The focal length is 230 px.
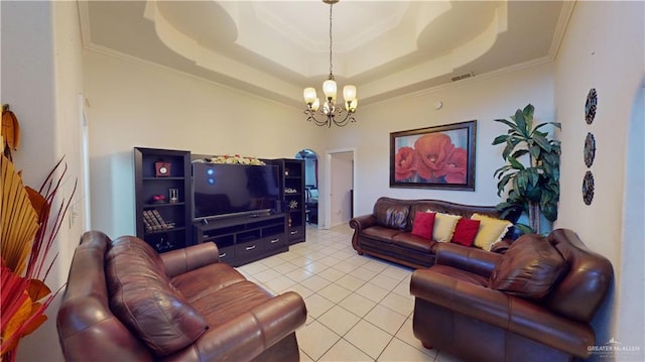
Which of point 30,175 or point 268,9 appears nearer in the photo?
point 30,175

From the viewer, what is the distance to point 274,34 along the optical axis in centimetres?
349

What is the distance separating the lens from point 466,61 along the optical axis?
3186 millimetres

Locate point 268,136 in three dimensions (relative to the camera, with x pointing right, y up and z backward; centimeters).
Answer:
(-106, 87, -452)

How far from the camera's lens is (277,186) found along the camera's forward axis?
13.9ft

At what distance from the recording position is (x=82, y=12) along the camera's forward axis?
2.15 m

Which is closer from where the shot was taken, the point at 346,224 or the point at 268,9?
the point at 268,9

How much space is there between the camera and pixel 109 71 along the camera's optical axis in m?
2.81

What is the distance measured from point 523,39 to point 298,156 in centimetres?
471

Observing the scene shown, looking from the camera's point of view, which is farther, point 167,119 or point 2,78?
point 167,119

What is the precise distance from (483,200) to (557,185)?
3.43 ft

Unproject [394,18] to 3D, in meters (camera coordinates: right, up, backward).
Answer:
(1.00, 2.24, -3.17)

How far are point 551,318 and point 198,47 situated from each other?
4.39 metres

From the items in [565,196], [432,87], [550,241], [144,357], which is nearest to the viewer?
[144,357]

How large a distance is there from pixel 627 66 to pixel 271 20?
3.47 metres

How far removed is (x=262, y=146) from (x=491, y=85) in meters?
3.90

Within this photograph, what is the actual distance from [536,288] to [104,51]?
4653mm

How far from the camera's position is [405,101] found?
434cm

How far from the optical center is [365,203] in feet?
16.4

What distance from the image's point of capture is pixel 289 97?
4.43 m

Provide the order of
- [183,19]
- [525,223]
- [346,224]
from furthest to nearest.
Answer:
1. [346,224]
2. [525,223]
3. [183,19]

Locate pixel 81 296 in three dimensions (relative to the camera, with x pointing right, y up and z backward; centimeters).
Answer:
(-91, -44, -86)

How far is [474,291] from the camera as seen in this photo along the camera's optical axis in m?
1.47
